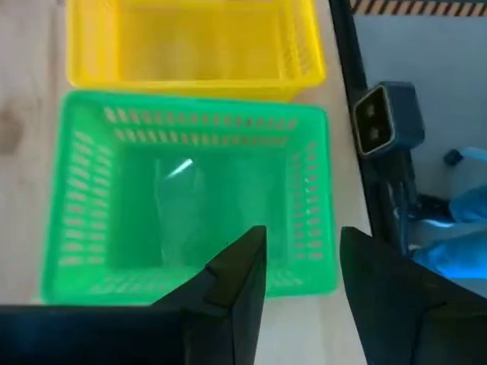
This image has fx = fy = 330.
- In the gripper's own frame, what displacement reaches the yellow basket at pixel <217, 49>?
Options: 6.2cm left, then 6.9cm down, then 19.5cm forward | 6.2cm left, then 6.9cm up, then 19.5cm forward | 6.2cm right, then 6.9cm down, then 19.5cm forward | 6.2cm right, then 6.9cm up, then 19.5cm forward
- 6.2cm left, then 6.9cm up, then 19.5cm forward
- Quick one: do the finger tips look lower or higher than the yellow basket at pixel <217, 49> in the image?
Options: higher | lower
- lower
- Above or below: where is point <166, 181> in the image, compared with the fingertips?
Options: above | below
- above
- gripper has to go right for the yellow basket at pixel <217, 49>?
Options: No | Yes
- No
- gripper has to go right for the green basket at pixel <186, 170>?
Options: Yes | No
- No
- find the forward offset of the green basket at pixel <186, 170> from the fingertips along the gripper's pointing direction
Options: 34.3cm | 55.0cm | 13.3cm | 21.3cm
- 13.3cm
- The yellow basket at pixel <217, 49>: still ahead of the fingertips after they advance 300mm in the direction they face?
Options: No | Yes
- No
